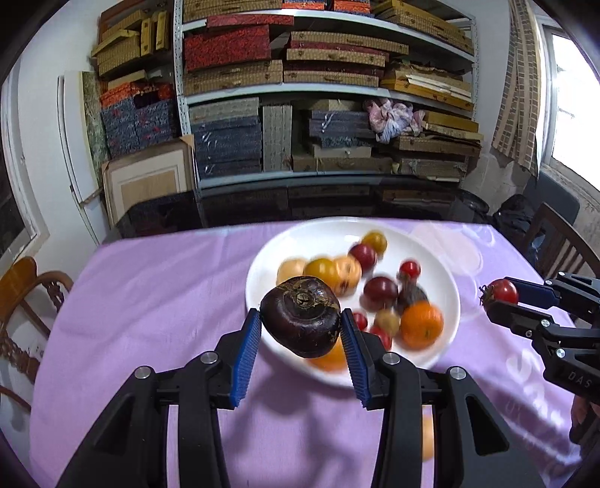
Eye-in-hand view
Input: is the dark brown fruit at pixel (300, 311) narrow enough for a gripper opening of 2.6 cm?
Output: Nope.
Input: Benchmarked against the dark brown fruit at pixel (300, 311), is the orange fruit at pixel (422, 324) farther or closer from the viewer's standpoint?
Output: Farther.
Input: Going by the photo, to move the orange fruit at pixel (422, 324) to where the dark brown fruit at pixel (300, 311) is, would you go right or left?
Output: Left.
